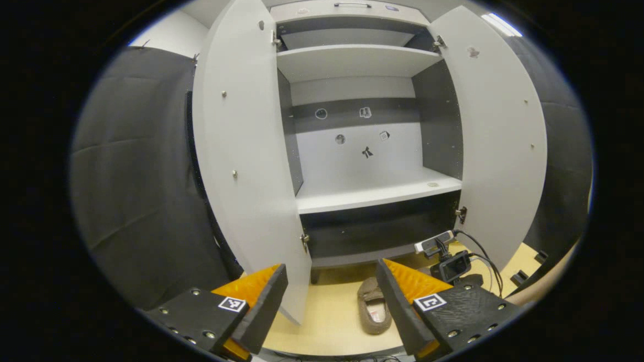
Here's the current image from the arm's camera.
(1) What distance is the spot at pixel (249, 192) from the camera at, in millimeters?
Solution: 193 mm
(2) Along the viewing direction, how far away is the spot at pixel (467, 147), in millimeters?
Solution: 344 mm
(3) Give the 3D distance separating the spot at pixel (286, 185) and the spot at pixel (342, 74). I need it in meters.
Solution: 0.507 m
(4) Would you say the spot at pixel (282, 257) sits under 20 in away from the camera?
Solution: Yes
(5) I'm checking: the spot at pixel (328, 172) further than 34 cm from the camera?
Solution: Yes
